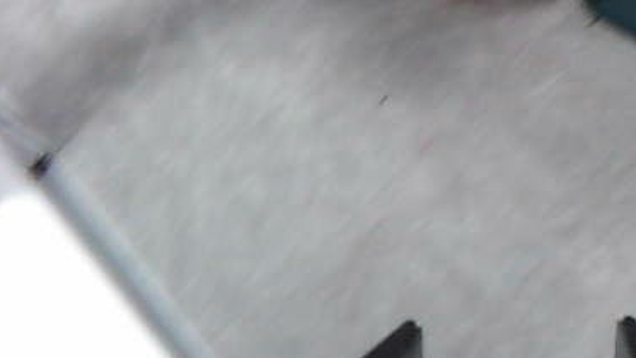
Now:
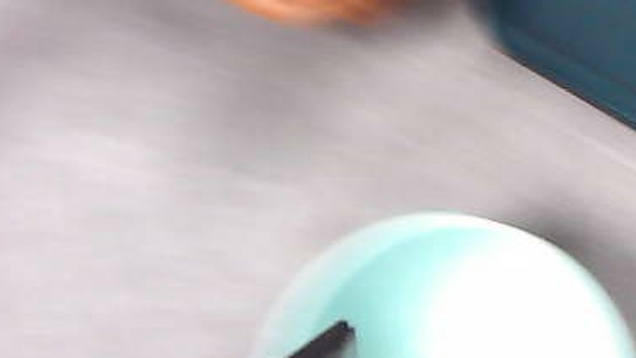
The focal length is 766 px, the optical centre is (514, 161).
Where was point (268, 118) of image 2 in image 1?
[404, 62]
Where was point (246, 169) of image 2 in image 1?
[383, 98]
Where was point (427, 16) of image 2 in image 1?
out of view
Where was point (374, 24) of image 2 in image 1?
out of view
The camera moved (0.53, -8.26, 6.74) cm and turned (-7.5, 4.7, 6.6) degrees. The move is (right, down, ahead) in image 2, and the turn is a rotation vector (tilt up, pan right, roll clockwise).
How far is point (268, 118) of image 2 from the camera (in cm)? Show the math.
Same point in image 1: (404, 62)
Lens distortion: small
With the camera's turn undone = (404, 62) rotated by (7.5, -4.7, -6.6) degrees = (318, -27)
Parallax in y = -27 - 118 = -145 px
Pixels from centre = -27 - 161 = -188 px
Depth = (focal length * move down - pixels from centre * move ahead) / parallax = (766 * (-8.26) - (-188) * 6.74) / (-145) = (-6327.16 - (-1267.12)) / (-145) = -5060.04 / (-145) = 34.9 cm
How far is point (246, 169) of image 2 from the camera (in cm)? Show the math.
Same point in image 1: (383, 98)
Lens distortion: small
With the camera's turn undone = (383, 98) rotated by (7.5, -4.7, -6.6) degrees = (302, 13)
Parallax in y = 13 - 169 = -156 px
Pixels from centre = 13 - 161 = -148 px
Depth = (focal length * move down - pixels from centre * move ahead) / parallax = (766 * (-8.26) - (-148) * 6.74) / (-156) = (-6327.16 - (-997.52)) / (-156) = -5329.64 / (-156) = 34.2 cm
